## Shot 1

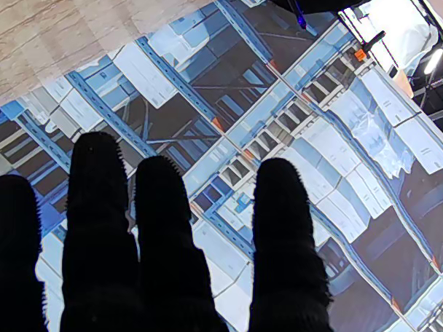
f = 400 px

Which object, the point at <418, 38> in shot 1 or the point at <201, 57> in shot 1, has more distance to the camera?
point at <418, 38> in shot 1

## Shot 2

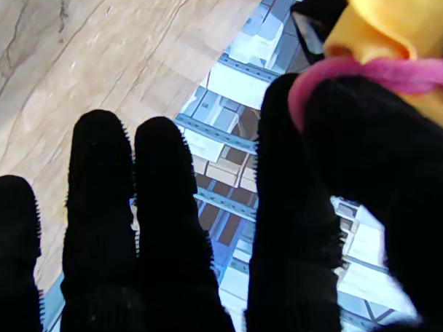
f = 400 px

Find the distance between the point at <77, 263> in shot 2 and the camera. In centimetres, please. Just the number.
10.3

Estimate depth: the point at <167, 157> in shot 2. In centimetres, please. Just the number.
12.5

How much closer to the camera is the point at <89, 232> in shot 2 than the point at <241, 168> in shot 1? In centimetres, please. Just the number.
55.8

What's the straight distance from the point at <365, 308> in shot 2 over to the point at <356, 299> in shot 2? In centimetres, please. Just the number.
1.2

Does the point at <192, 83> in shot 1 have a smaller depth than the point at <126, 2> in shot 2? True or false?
false

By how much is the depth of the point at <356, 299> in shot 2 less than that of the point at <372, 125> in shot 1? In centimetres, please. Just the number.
45.2

